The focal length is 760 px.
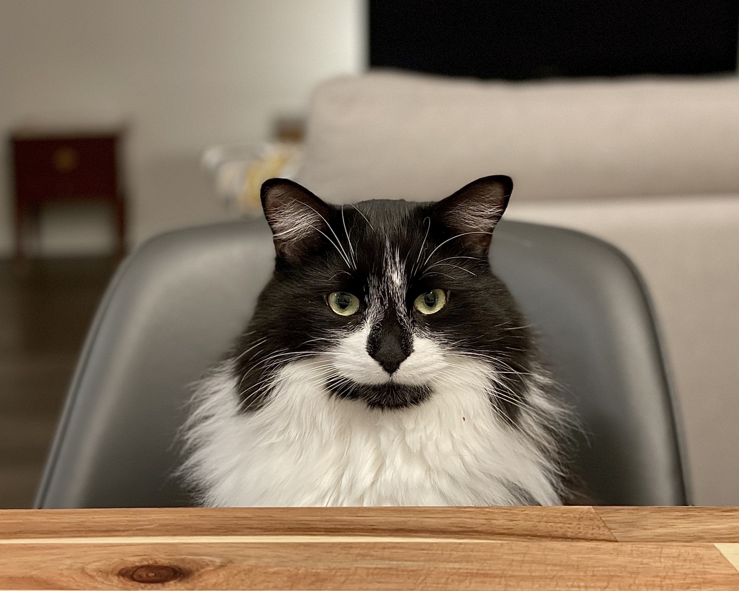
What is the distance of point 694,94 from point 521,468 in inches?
28.6

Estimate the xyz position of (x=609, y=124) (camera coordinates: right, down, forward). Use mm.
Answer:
(324, -231, 1030)

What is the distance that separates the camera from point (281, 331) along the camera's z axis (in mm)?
572

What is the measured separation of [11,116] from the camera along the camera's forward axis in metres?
4.80

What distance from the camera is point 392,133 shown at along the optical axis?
98 centimetres

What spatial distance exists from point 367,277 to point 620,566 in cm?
25

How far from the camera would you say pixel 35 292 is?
13.0 feet

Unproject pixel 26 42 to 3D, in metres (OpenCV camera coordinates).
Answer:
(-2.11, -1.56, 4.69)

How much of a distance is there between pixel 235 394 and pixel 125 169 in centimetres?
465

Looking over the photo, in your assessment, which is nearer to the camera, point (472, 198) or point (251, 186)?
point (472, 198)

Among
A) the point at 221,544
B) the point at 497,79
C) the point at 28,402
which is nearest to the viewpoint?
the point at 221,544

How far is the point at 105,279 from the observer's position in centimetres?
421

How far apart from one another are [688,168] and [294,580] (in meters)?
0.93

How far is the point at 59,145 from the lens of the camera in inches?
175

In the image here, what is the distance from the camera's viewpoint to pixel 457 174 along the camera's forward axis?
3.18ft

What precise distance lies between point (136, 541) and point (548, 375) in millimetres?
381

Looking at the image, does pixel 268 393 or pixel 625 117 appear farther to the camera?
pixel 625 117

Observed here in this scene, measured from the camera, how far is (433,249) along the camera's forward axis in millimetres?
541

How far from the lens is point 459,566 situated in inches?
14.8

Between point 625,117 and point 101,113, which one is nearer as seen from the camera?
point 625,117

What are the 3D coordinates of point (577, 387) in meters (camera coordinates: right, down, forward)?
(0.20, 0.09, 0.75)

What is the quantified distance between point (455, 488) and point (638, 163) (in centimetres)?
66

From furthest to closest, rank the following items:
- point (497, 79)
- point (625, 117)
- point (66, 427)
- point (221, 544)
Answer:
point (497, 79), point (625, 117), point (66, 427), point (221, 544)
